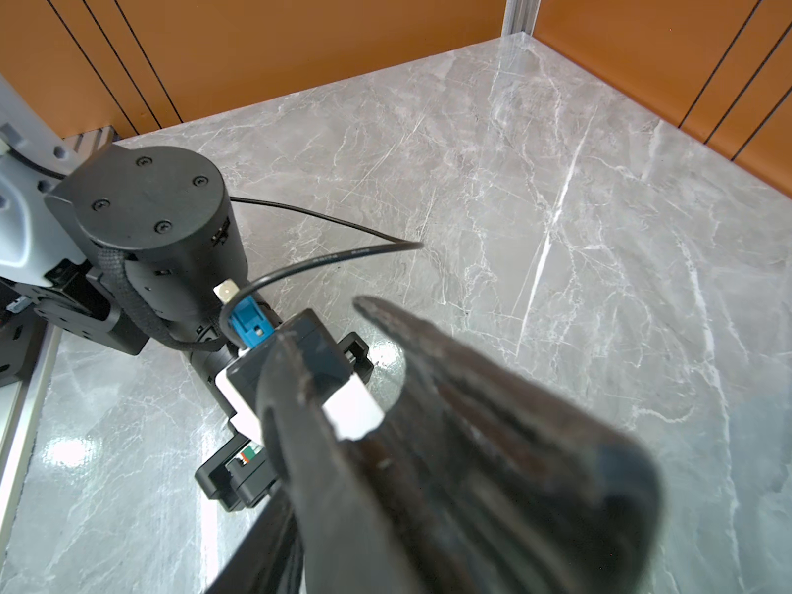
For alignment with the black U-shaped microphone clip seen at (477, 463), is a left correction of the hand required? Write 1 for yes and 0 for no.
0
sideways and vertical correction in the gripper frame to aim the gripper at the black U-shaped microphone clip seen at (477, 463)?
Right by 4.4 cm, down by 4.4 cm.
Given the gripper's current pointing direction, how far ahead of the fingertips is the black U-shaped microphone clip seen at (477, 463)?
Approx. 3.9 cm.
